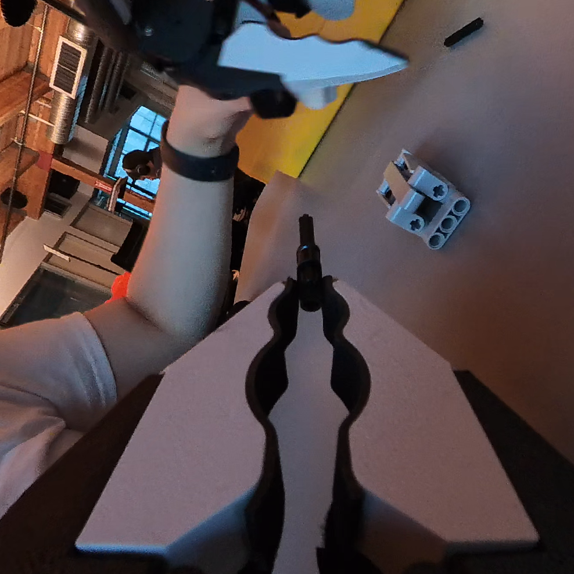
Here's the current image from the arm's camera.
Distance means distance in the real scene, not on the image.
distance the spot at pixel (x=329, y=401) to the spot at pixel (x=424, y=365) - 13.5 centimeters
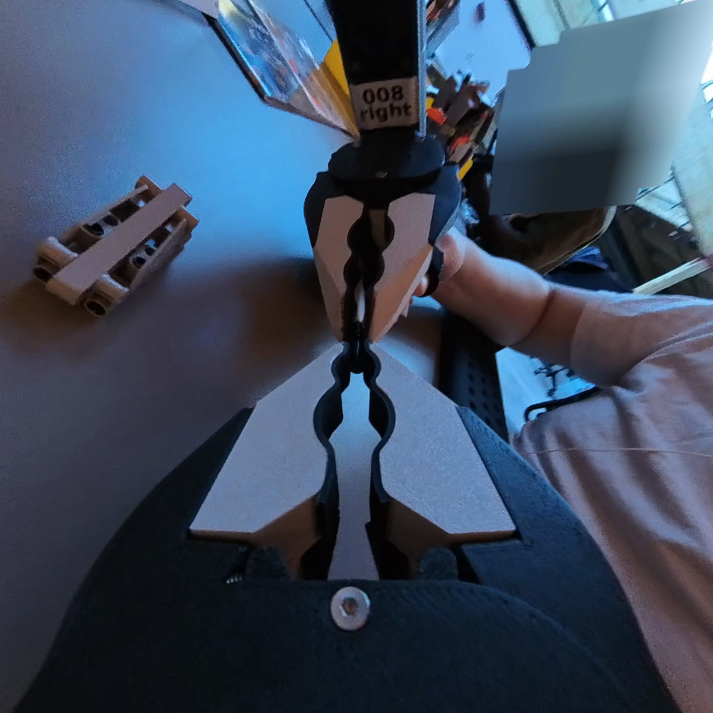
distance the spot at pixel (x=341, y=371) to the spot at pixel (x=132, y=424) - 7.2 centimeters
